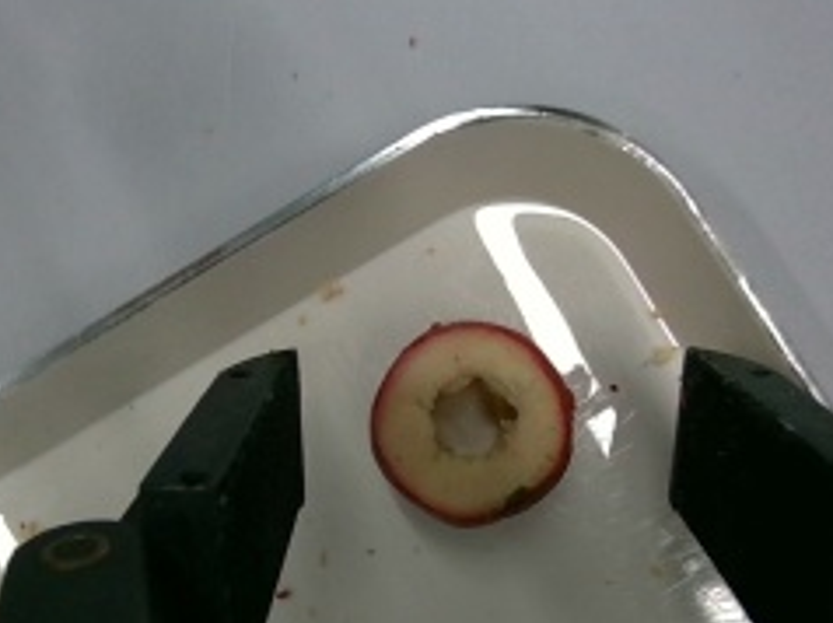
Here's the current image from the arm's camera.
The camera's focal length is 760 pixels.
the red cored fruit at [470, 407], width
About 28 mm
